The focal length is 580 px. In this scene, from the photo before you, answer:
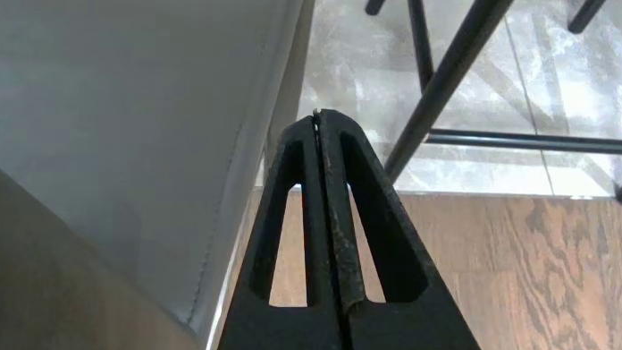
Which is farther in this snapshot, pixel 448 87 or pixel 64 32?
pixel 448 87

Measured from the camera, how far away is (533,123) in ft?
3.34

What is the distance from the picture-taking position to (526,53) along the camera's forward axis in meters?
1.10

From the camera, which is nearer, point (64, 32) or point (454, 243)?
point (64, 32)

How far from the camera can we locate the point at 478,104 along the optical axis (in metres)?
1.02

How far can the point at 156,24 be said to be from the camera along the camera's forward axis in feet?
0.94

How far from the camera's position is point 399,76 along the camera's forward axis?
1032mm

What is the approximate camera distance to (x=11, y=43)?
27.3cm

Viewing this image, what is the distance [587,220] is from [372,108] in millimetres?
382

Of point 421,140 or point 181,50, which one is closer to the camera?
point 181,50

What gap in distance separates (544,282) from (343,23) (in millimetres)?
561

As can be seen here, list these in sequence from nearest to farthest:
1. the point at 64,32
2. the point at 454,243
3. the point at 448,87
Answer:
the point at 64,32, the point at 448,87, the point at 454,243

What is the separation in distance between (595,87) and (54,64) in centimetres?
103.0

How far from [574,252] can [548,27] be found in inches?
18.37

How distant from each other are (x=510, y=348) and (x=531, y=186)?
26.8 cm

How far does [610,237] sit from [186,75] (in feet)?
2.77

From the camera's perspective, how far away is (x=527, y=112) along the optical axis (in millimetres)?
1028

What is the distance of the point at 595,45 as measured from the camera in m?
1.13

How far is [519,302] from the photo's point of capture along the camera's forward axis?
86.0 centimetres

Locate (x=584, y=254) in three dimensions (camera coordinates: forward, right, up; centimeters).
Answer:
(90.8, 41.3, -12.0)

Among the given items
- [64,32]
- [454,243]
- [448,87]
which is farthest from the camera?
[454,243]

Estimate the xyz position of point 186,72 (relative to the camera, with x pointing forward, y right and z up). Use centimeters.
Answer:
(28.3, -6.3, 5.1)

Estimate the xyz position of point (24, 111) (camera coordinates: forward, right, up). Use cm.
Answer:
(25.8, -13.3, 2.9)
